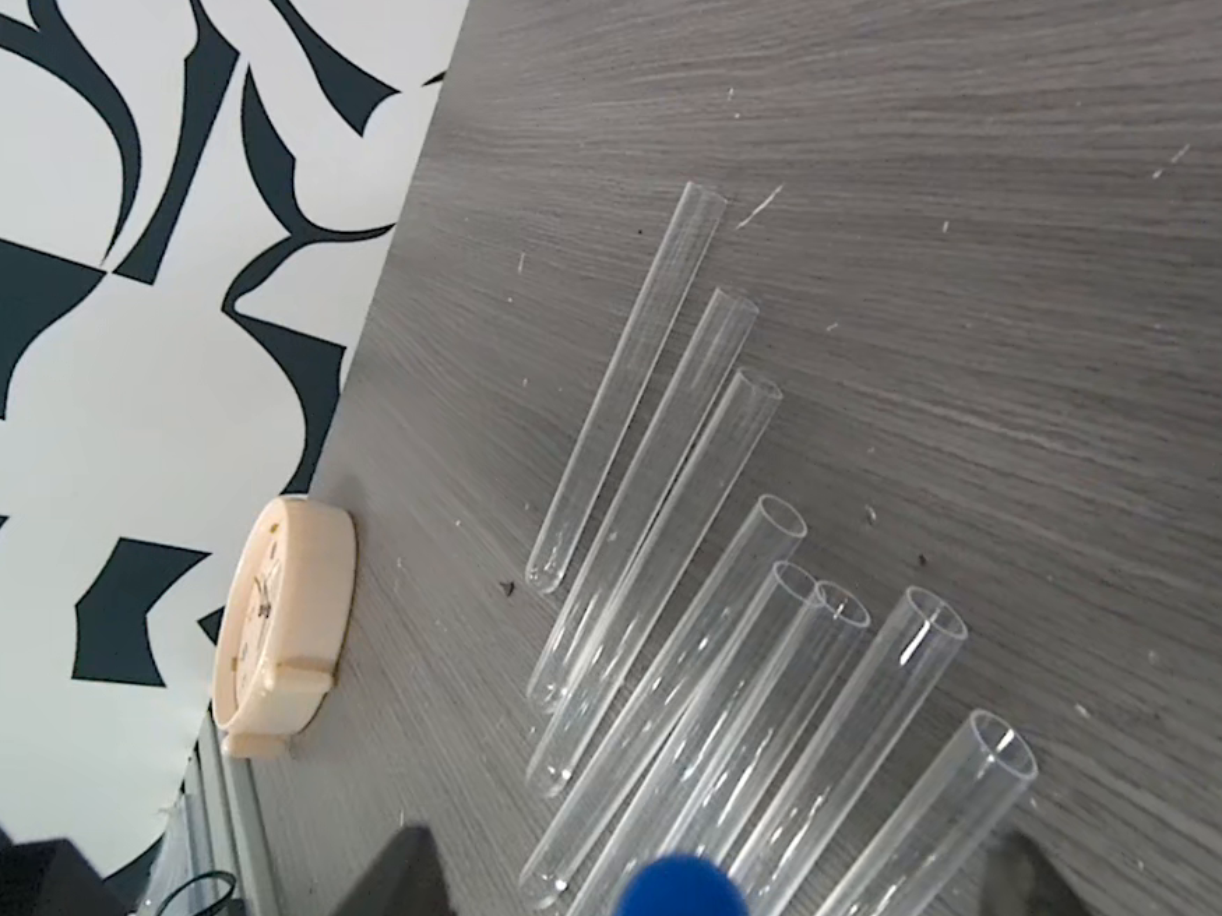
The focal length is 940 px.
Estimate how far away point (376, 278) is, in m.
0.72
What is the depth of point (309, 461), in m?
0.72
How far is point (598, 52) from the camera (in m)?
0.47
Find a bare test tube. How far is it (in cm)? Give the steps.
Location: (698, 210)
Edge pixels: (536, 589), (709, 188)
Span in the image = √((709 - 536)² + (589 - 188)²) = 437 px
Real span ≈ 16.2 cm
Depth = focal length · real span / span in the image = 940 · 16.2 / 437 = 34.8 cm
